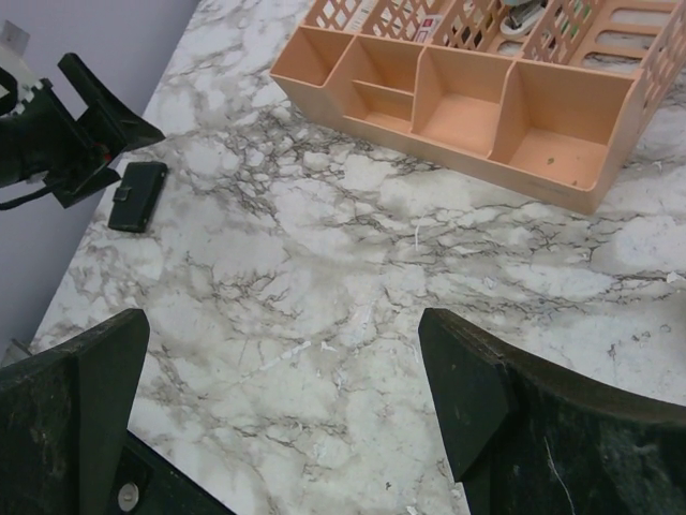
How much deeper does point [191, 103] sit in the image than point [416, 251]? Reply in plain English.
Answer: Around 25 cm, I think.
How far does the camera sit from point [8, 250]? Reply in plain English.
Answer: Approximately 65 cm.
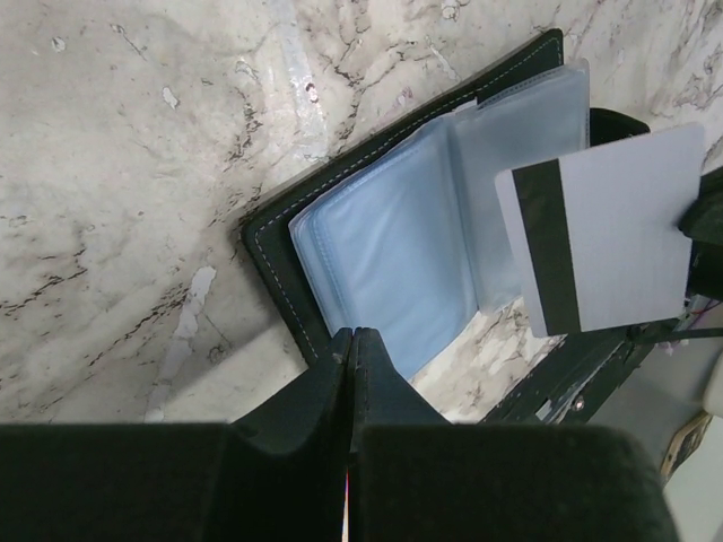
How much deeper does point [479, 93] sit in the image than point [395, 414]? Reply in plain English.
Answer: Around 10 cm, I think.
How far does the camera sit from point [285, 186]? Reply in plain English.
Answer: Approximately 15 cm.
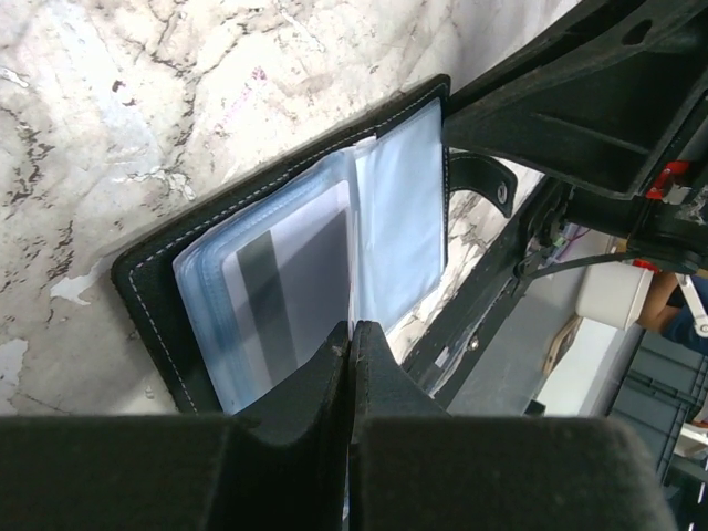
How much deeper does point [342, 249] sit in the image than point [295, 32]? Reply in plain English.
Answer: Around 4 cm, I think.
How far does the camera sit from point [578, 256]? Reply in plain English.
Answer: Approximately 59 cm.
